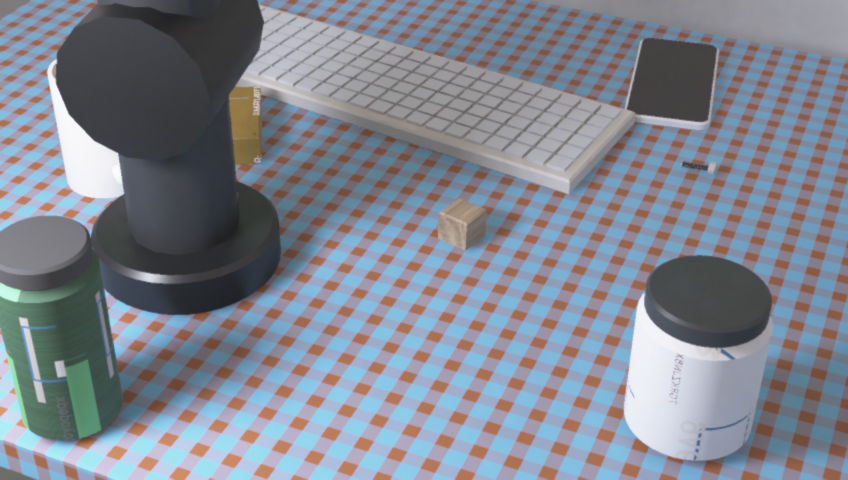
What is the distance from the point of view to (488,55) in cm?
121.6

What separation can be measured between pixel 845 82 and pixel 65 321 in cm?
76.4

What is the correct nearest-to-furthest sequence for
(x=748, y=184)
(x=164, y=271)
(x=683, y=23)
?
1. (x=164, y=271)
2. (x=748, y=184)
3. (x=683, y=23)

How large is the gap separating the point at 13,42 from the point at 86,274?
56.8 cm

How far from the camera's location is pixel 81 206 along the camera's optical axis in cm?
100.4

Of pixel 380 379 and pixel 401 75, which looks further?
pixel 401 75

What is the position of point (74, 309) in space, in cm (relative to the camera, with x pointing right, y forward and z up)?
(-20.1, 73.7, -4.0)

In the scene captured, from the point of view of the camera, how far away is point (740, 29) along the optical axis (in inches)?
52.84

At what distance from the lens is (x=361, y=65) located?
3.811 ft

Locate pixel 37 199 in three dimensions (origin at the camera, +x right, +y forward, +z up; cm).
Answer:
(-30.5, 101.2, 3.2)

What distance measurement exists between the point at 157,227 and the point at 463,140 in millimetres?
290

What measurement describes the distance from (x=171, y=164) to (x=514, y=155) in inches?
12.12

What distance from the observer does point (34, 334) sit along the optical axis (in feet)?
2.420

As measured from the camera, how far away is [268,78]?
1.145 m

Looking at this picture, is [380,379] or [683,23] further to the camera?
[683,23]

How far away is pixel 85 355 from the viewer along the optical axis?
0.759m

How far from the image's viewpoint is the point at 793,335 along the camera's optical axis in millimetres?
883
